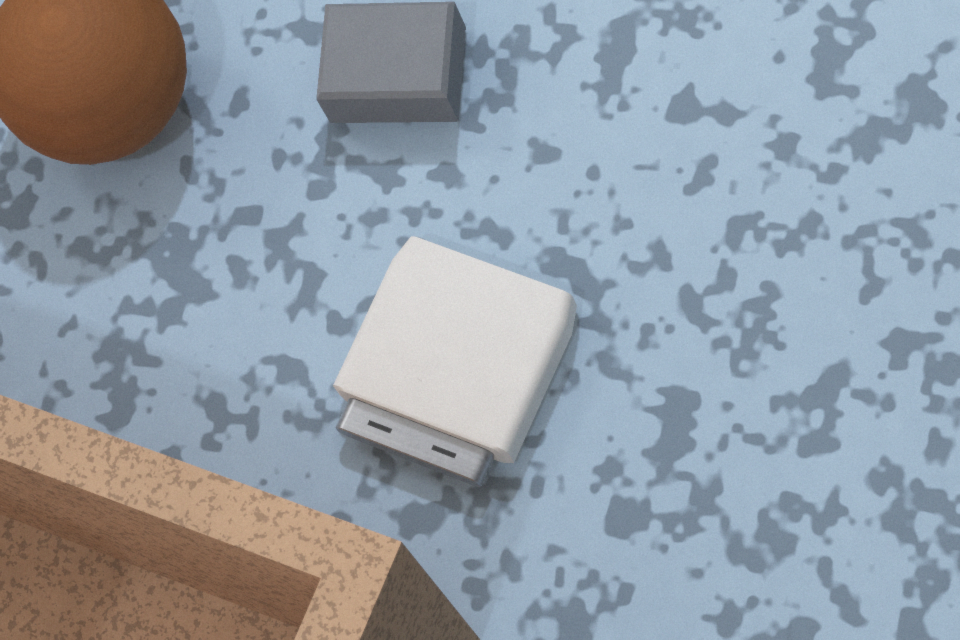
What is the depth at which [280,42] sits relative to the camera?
63.6 centimetres

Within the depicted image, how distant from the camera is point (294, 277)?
2.022 ft

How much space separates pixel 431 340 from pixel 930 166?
108 millimetres

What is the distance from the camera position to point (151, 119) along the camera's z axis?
0.61 m

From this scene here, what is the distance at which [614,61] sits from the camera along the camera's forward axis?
0.62 metres

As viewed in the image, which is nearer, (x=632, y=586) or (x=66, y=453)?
(x=66, y=453)

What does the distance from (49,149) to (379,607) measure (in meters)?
0.15

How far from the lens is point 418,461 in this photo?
0.59 meters

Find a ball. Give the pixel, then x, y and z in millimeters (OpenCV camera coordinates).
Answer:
[89, 75], at (-80, -50, 598)

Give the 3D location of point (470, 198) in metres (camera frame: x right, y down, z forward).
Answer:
(-0.002, -0.026, 0.615)

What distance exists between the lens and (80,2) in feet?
1.97

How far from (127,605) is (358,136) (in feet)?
0.37

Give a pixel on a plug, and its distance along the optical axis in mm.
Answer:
(452,361), 592 mm

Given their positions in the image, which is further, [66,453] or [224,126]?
[224,126]

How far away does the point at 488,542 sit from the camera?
23.17 inches

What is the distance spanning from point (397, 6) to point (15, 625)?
152 mm

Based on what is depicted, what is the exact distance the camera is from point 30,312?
2.052 ft

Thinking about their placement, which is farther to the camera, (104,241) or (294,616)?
(104,241)

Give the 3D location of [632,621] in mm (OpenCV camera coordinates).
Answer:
(30, 60, 577)
